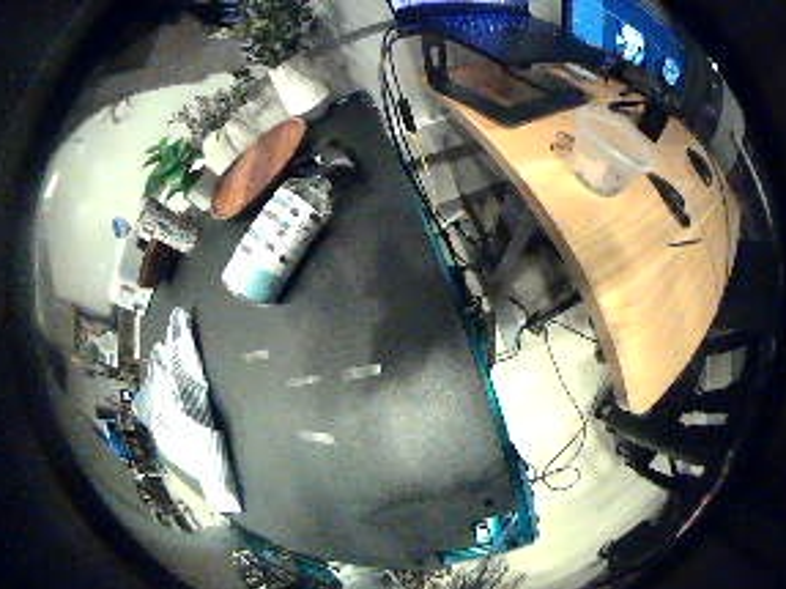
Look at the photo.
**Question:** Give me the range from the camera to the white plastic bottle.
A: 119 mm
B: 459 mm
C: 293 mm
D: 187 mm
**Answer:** D

